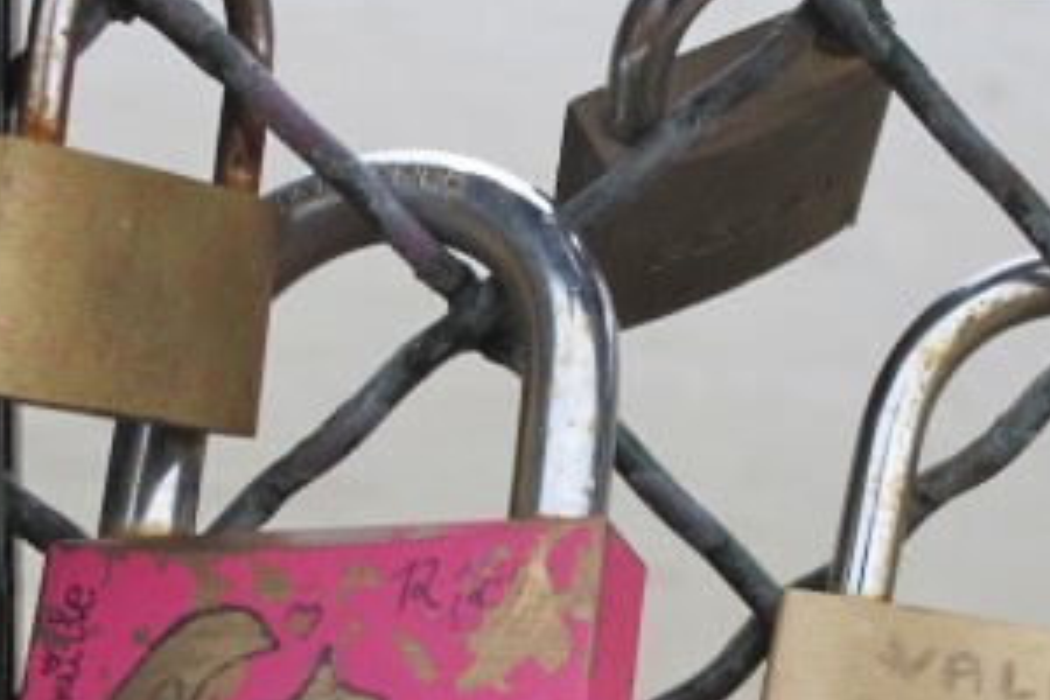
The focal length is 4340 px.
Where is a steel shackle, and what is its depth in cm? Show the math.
Pixel: (533, 299)
Edges: (120, 442), (607, 299)
Size in pixels = sqrt((607 - 120)^2 + (442 - 299)^2) = 508 px
Actual size ≈ 4.6 cm
Depth = focal length * actual size / size in pixels = 4340 * 4.6 / 508 = 39.3 cm
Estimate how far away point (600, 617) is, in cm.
37.4
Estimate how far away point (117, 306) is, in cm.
37.9
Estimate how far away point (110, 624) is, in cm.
39.0
